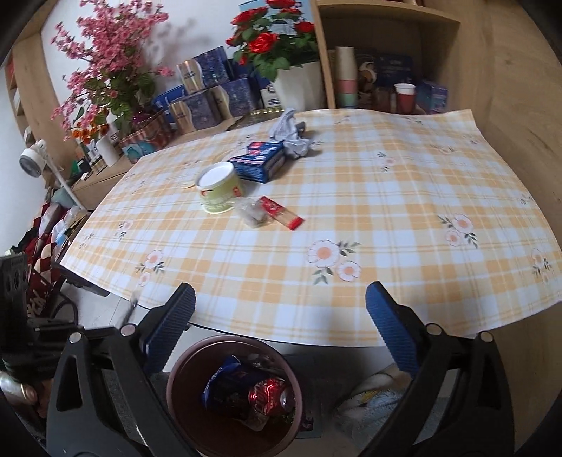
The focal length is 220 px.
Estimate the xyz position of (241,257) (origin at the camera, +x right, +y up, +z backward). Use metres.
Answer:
(-0.052, -0.042, -0.279)

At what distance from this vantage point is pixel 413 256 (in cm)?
22.2

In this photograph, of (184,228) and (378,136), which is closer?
(184,228)

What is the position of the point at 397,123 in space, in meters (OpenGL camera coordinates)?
(0.306, 0.267, -0.464)

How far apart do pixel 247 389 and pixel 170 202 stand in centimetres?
45.7

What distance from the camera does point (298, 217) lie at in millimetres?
295

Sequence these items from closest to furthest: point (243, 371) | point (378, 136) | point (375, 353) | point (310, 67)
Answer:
point (243, 371) → point (378, 136) → point (310, 67) → point (375, 353)

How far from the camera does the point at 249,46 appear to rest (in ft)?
1.372

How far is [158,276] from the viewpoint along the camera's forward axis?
284 millimetres

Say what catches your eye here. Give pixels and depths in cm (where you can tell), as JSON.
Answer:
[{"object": "blue wrapper", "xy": [225, 380], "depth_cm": 36.6}, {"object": "red can", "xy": [269, 394], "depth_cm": 37.0}, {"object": "blue carton", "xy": [258, 162], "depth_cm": 36.3}, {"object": "green paper cup", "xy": [220, 190], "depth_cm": 32.7}, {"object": "crumpled clear wrapper", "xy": [253, 213]}, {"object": "wooden shelf", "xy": [386, 53], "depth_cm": 55.0}]

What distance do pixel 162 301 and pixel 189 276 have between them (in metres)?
0.055

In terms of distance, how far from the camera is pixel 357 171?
0.353m

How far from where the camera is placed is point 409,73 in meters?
0.576

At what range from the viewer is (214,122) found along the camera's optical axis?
81.3 cm

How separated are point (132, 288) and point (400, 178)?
0.478m

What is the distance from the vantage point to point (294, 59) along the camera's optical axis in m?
0.457

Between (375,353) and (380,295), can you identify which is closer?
(380,295)

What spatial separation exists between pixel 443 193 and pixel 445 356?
32.2cm
